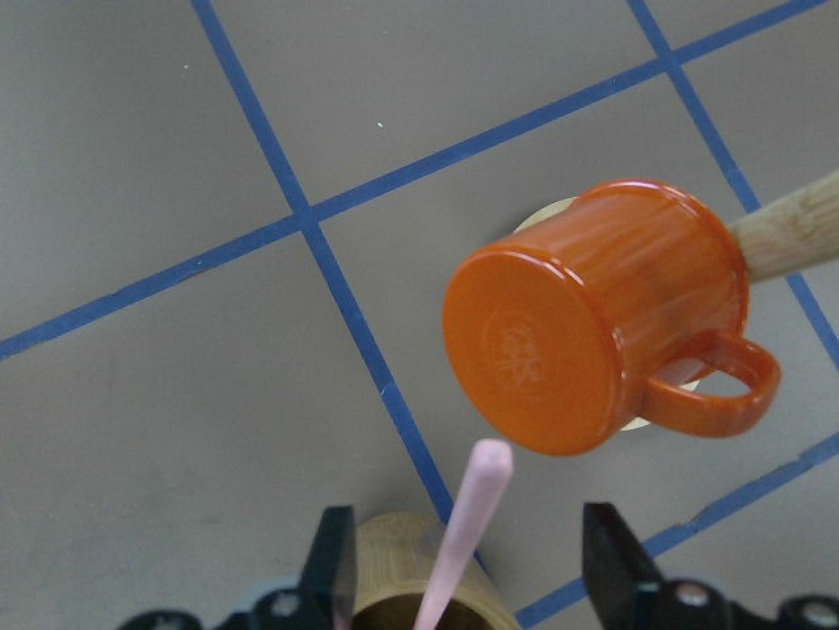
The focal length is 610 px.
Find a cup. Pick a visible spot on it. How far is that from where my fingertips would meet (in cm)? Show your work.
Where the fingertips would meet: at (467, 534), depth ~ 16.0 cm
Cup: at (581, 318), depth ~ 15.6 cm
Ahead = object depth - fingertip depth = 15.6 - 16.0 = -0.4 cm
Right of the fingertips ~ 2.9 cm
Down from the fingertips ~ -5.7 cm
Total distance = sqrt(ahead**2 + right**2 + down**2) = sqrt((-0.4)**2 + 2.9**2 + (-5.7)**2) = 6.4 cm
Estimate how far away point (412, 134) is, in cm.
34.1
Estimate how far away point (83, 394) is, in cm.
30.9
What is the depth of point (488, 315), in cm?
17.9
